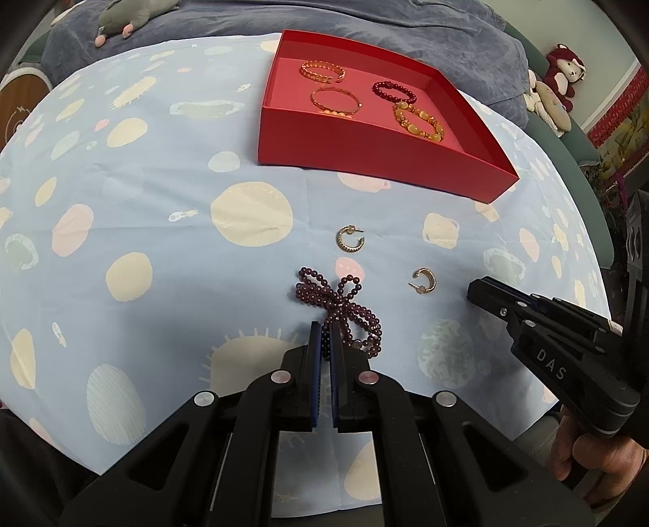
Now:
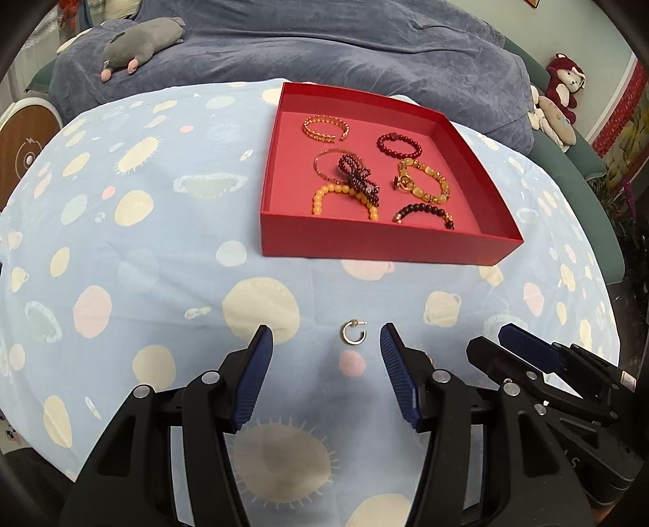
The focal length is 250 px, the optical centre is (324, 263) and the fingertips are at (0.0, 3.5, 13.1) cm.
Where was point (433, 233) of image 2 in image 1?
[431, 146]
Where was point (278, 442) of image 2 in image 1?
[257, 355]
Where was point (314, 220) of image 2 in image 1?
[315, 116]
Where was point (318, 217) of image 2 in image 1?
[319, 114]
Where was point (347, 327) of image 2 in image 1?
[343, 233]
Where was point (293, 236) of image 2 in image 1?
[290, 135]
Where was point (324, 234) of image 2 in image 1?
[323, 136]
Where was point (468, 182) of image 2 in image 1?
[462, 129]
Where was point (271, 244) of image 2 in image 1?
[268, 145]
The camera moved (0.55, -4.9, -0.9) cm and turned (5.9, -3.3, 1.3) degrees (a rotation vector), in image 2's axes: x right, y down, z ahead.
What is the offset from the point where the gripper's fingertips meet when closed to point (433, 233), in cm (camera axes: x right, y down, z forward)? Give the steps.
Same point in image 1: (431, 146)
Lens distortion: too large to triangulate
Estimated depth ~ 17.0 cm
Right of the camera ~ 8.0 cm
Down from the camera ~ -2.2 cm
From the fingertips = (right, down, depth) - fingertips = (8.0, -2.2, 17.0) - (0.0, 3.5, 13.1) = (8.0, -5.7, 3.9) cm
Would closing now pinch that exact spot? no
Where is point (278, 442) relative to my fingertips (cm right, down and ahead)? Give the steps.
Same point in image 1: (257, 355)
Lens distortion: too large to triangulate
Estimated depth ~ 12.5 cm
Right of the camera ~ -2.9 cm
Down from the camera ~ 11.2 cm
From the fingertips = (right, down, depth) - fingertips = (-2.9, 11.2, 12.5) - (0.0, 3.5, 13.1) = (-2.9, 7.7, -0.6) cm
Would closing now pinch that exact spot? no
